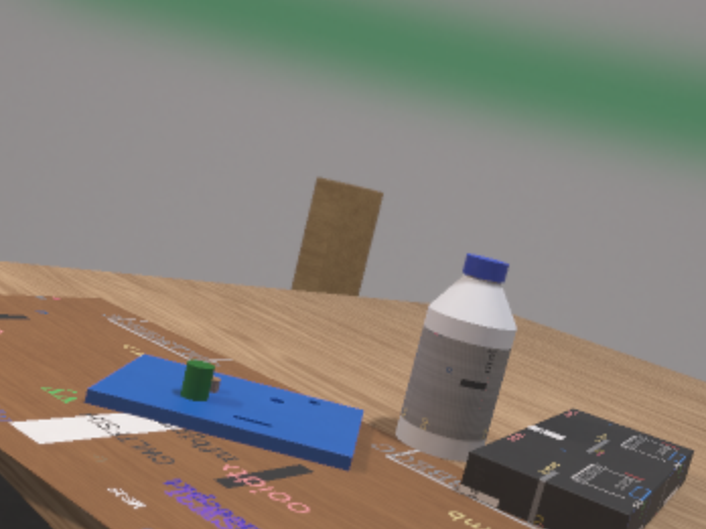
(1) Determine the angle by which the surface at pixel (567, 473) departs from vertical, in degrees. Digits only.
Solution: 90
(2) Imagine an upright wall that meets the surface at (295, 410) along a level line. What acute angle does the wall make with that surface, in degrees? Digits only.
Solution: 90
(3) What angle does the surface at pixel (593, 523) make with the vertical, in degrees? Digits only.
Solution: 0
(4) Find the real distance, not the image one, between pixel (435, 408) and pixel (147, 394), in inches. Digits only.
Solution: 7
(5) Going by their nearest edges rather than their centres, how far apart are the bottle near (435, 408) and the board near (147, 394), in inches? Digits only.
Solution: 1
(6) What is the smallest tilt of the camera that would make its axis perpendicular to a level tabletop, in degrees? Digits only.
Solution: 84
